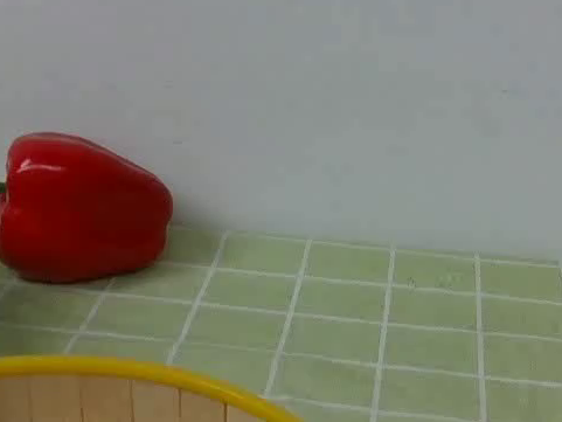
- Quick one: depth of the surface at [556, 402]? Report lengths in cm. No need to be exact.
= 46
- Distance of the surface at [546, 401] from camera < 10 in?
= no
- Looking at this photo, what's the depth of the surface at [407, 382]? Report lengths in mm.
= 474
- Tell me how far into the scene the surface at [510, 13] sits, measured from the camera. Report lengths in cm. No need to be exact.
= 55
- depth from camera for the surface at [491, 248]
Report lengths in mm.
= 600
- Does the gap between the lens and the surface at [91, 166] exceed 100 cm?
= no
